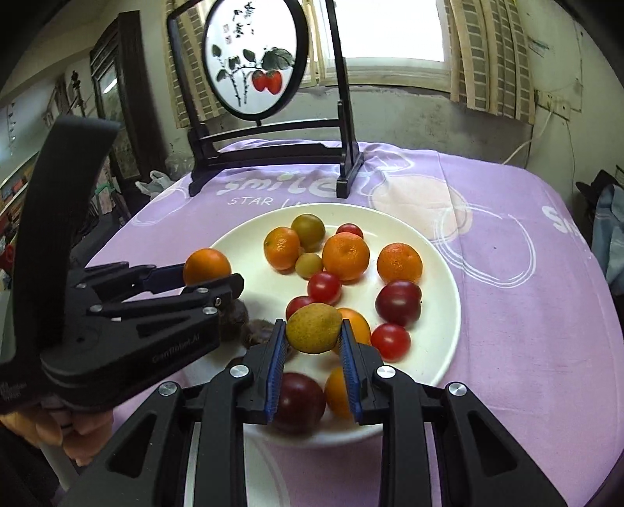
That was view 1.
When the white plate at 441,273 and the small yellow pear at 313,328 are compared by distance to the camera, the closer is the small yellow pear.
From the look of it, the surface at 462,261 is 22.5 cm from the camera.
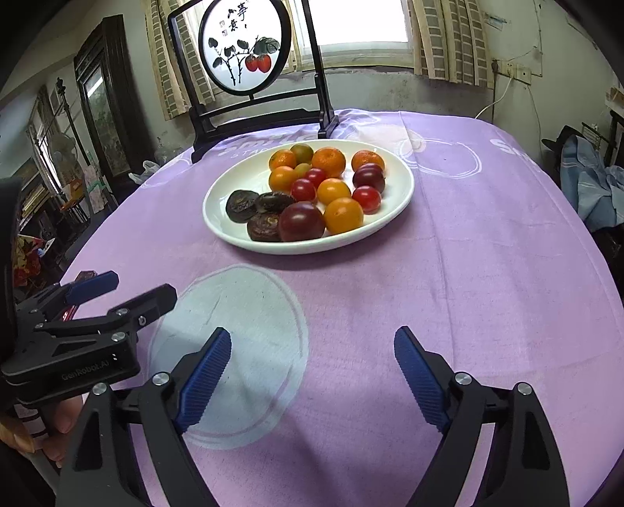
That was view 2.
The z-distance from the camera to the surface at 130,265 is 27.3 cm.
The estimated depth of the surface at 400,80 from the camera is 76.2 cm.
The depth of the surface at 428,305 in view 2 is 17.1 cm.
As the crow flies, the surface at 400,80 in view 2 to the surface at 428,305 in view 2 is 106.3 cm.
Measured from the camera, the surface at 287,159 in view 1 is 42.3 cm away.
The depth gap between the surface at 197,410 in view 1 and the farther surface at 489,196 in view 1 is 23.3 cm.
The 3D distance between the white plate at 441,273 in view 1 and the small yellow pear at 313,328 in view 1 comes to 14.7 cm.
